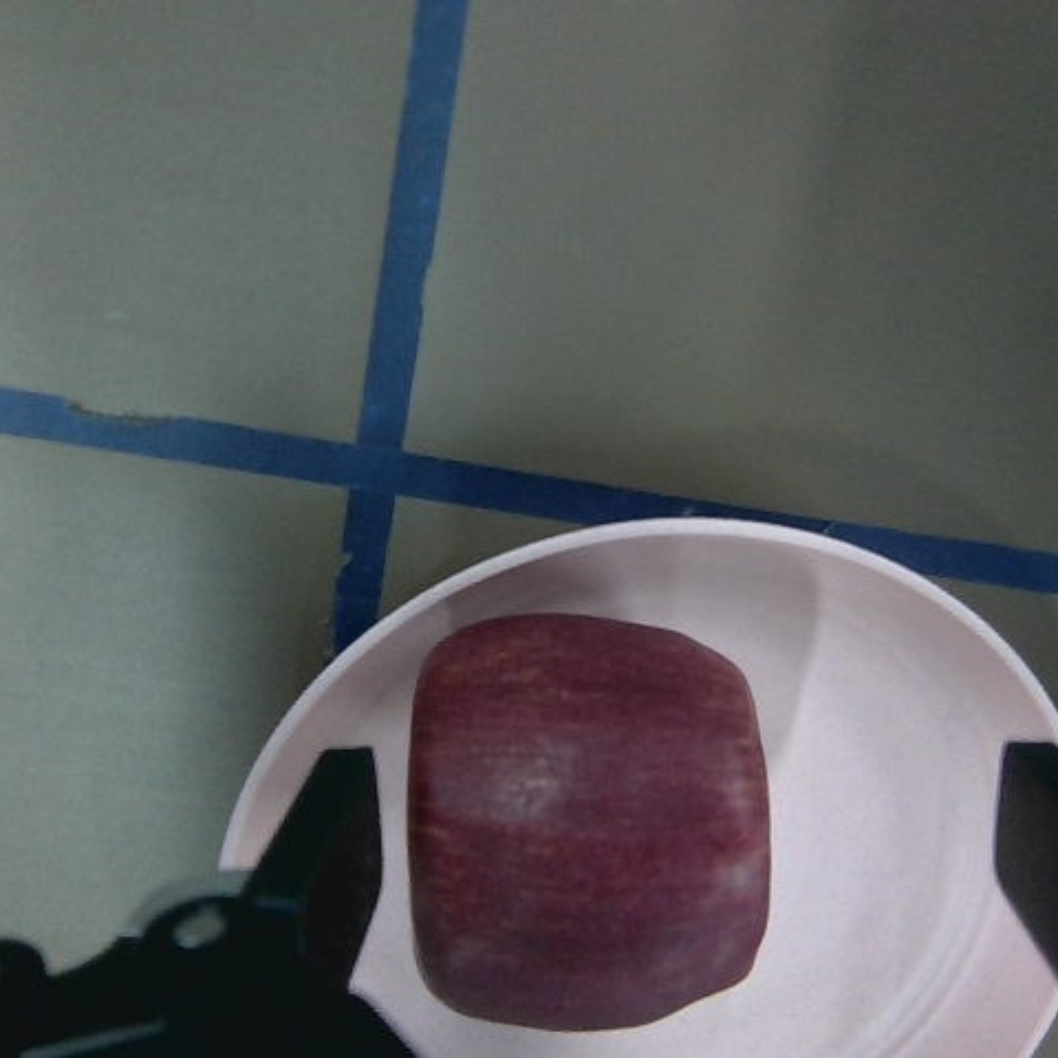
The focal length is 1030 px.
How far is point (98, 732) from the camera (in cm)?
22.9
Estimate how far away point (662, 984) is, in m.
0.169
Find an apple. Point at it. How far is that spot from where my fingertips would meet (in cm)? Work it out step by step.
Where the fingertips would meet: at (685, 775), depth ≈ 15.9 cm
Apple: at (589, 787), depth ≈ 16.4 cm
Ahead = object depth - fingertip depth = 16.4 - 15.9 = 0.5 cm
Right of the fingertips ≈ -1.5 cm
Down from the fingertips ≈ 0.3 cm
Total distance = √(ahead² + right² + down²) = √(0.5² + (-1.5)² + 0.3²) = 1.6 cm
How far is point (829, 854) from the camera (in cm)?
25.2
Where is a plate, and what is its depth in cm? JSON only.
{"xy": [898, 953], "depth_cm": 25.9}
